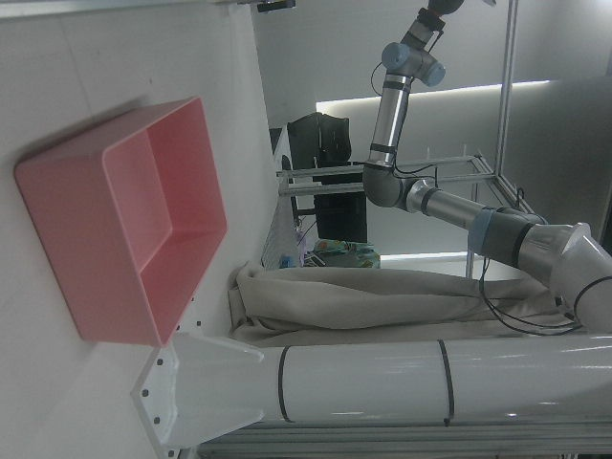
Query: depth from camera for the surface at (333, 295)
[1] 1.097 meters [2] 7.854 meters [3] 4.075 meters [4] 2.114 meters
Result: 1
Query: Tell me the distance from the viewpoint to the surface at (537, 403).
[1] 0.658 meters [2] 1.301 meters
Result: 1
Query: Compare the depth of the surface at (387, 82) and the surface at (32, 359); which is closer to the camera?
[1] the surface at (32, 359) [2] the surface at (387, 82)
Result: 1
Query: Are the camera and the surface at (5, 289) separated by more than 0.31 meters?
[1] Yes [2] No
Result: 1
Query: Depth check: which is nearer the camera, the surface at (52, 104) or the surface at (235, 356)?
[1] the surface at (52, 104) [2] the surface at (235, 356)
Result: 1
